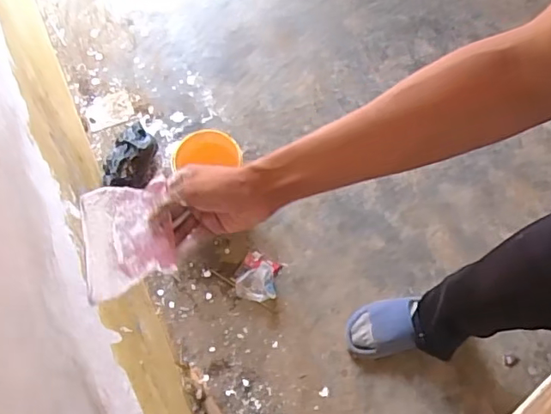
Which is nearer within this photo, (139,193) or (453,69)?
(453,69)

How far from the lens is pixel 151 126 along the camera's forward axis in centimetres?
144.8

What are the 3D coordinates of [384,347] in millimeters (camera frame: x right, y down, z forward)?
(253, 325, 1261)

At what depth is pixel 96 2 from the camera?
155.6 centimetres

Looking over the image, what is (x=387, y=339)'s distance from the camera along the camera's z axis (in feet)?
4.15

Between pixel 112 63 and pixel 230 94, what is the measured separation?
34.1 centimetres

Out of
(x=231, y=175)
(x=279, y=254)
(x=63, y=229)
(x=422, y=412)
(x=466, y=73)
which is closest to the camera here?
(x=466, y=73)

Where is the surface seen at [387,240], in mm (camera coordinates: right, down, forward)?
(283, 86, 1378)

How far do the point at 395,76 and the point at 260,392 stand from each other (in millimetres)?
935

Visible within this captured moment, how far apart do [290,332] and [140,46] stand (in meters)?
0.89

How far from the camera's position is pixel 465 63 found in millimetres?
437

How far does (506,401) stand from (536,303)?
0.68 metres

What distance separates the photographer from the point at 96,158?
4.709 feet

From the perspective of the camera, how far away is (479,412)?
1.25 metres

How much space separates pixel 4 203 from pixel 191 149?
77.7 cm

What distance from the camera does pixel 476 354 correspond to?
1.28 metres

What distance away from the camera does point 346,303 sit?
133.1 centimetres

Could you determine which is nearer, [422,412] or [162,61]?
[422,412]

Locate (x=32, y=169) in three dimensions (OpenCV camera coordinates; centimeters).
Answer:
(-33.9, -5.2, 76.1)

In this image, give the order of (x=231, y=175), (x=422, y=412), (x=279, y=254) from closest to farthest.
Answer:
(x=231, y=175)
(x=422, y=412)
(x=279, y=254)

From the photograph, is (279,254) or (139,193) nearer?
(139,193)

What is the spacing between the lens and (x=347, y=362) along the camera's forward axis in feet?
4.17

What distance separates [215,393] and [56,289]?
720 mm
